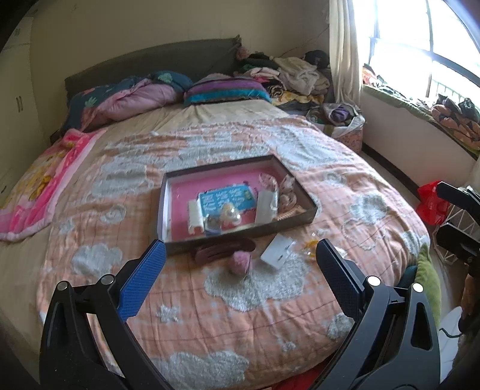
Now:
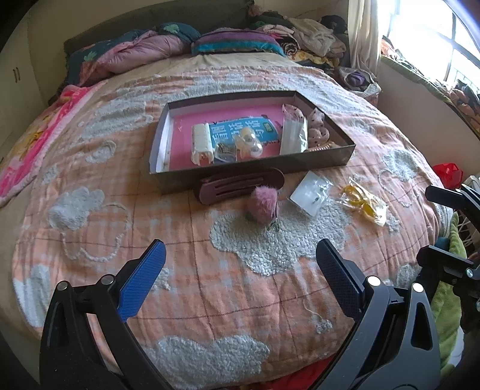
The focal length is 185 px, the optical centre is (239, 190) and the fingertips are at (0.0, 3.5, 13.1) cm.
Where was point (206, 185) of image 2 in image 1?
[200, 252]
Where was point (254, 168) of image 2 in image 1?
[233, 238]
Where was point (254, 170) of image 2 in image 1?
[233, 239]
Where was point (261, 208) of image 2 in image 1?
[238, 267]
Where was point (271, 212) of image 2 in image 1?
[245, 270]
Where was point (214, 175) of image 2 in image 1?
[205, 244]
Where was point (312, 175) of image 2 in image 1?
[280, 236]
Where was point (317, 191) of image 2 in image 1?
[282, 250]
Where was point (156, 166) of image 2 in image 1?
[162, 234]
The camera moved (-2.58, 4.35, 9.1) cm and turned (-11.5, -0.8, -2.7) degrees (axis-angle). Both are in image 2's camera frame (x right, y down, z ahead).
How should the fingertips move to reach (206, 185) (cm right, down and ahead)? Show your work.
In image 1: (200, 252)
Lens distortion: too large to triangulate
Depth ≈ 20.1 cm
Right of the camera = (x - centre x) × depth / focal length = (206 - 239) × 20.1 / 185 = -3.6 cm
Down from the camera = (y - centre y) × depth / focal length = (185 - 190) × 20.1 / 185 = -0.5 cm
Offset = (right, down, depth) - fingertips = (-3.6, -0.5, 20.1) - (0.0, 3.5, 13.1) = (-3.6, -4.0, 7.0) cm
Would the fingertips close on that exact spot? no
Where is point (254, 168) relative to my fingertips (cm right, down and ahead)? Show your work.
In image 1: (233, 238)
Lens distortion: small
Without the rotation = (233, 238) rotated by (11.5, 0.8, 2.7) degrees = (234, 200)
Disparity in y = 200 - 168 = 32 px
Pixels from centre = 200 - 190 = 10 px
Depth = (focal length × move down - pixels from centre × move ahead) / disparity = (185 × 4.35 - 10 × 9.1) / 32 = (804.75 - 91) / 32 = 713.75 / 32 = 22.3 cm
Right of the camera = (x - centre x) × depth / focal length = (254 - 239) × 22.3 / 185 = 1.8 cm
Down from the camera = (y - centre y) × depth / focal length = (168 - 190) × 22.3 / 185 = -2.7 cm
Offset = (right, down, depth) - fingertips = (1.8, -2.7, 22.3) - (0.0, 3.5, 13.1) = (1.8, -6.2, 9.2) cm
Would the fingertips close on that exact spot? no
